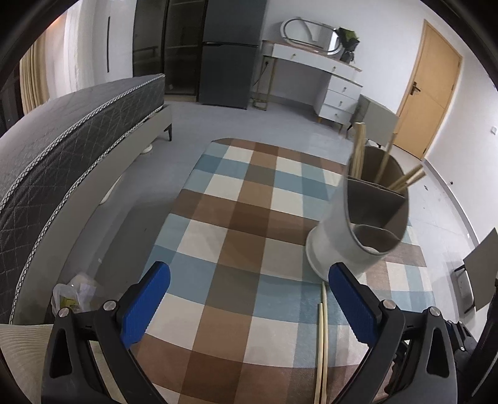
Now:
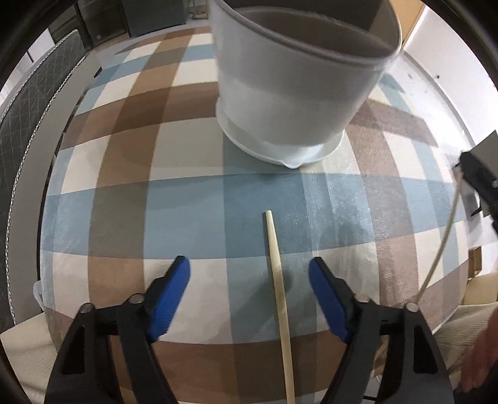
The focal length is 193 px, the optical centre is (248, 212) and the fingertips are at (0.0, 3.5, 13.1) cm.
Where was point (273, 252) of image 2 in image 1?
[321, 323]
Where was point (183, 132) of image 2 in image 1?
[281, 250]
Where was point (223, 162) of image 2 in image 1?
[302, 274]
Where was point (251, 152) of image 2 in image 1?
[318, 273]
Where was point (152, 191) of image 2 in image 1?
[261, 282]
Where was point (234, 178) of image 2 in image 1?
[307, 284]
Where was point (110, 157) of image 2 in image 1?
[226, 246]
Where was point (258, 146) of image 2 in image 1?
[323, 271]
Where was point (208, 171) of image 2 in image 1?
[294, 278]
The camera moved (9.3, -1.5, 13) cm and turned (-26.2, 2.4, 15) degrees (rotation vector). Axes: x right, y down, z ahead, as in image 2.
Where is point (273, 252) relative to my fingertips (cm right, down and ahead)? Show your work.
Match in image 1: (321, 323)
Lens distortion: too large to triangulate
Depth by eye ≈ 13.1 cm
Right of the camera = (x − centre x) × depth / focal length = (273 − 248) × 13.1 / 193 = 1.7 cm
Down from the camera = (y − centre y) × depth / focal length = (252 − 212) × 13.1 / 193 = 2.7 cm
Offset = (right, down, depth) − fingertips = (1.7, 2.7, 13.1) − (0.0, 3.5, 13.1) = (1.7, -0.8, 0.0) cm
Between the fingers? yes
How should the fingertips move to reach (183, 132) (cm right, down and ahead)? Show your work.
Match in image 1: (281, 250)
Lens distortion: too large to triangulate
Depth by eye ≈ 15.9 cm
Right of the camera ≈ -6.0 cm
Down from the camera ≈ -7.4 cm
Offset = (right, down, depth) − fingertips = (-6.0, -7.4, 15.9) − (0.0, 3.5, 13.1) = (-6.0, -10.9, 2.8) cm
Between the fingers? no
